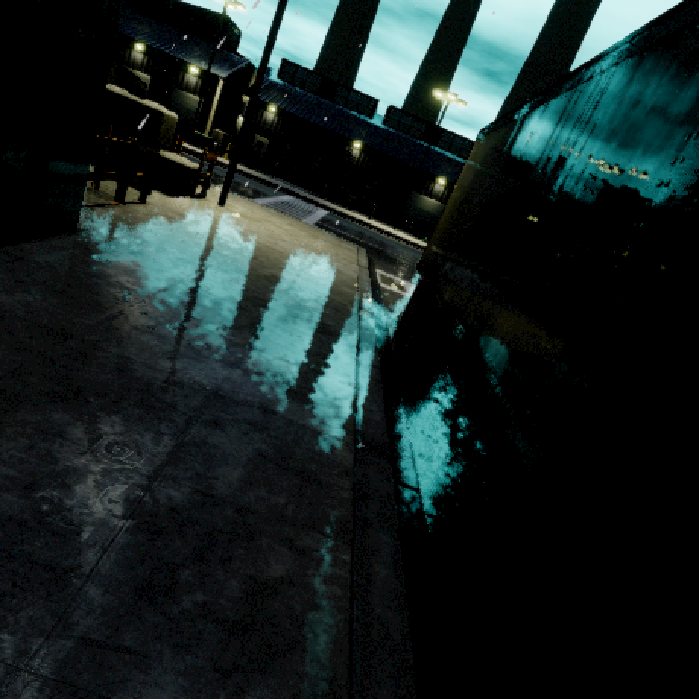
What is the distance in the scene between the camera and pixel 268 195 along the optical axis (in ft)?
86.0

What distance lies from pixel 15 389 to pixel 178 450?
1.10 meters

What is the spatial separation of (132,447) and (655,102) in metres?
3.88

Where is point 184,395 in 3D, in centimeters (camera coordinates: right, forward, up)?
(-131, 379, -37)

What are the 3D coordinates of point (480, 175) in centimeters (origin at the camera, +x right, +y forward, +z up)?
(201, 765, 267)

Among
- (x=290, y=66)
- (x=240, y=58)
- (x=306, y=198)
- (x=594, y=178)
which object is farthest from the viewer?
(x=290, y=66)

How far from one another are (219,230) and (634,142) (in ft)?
28.9

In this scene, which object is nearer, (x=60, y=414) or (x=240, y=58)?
(x=60, y=414)

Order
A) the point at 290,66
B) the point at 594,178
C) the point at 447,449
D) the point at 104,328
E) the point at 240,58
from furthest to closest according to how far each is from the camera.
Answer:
the point at 290,66
the point at 240,58
the point at 447,449
the point at 104,328
the point at 594,178

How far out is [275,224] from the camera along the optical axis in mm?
14939

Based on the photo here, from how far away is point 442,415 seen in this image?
254 inches

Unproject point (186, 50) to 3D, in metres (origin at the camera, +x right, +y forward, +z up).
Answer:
(-13.21, 38.86, 23.95)

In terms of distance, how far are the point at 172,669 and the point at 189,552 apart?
608 millimetres

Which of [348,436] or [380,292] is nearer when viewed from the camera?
[348,436]

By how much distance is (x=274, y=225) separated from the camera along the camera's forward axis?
14507mm

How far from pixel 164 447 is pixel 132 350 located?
136cm

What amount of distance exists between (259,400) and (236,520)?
154cm

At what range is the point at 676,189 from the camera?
252cm

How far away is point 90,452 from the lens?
9.16 ft

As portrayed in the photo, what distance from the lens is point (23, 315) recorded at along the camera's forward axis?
3.90m

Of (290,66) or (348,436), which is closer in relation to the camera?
(348,436)

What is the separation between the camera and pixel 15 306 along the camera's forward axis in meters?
3.99

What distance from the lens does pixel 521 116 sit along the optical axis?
655 cm
